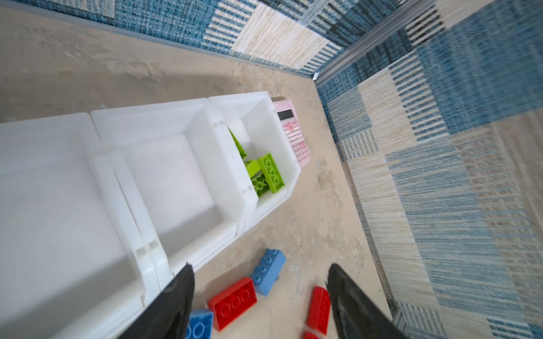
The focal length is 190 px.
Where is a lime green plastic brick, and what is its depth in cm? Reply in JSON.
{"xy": [266, 163], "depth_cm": 33.6}
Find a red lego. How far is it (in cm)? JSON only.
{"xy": [234, 300], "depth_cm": 26.1}
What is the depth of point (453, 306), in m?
0.48
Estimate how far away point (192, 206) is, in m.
0.27
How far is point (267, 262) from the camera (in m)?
0.30
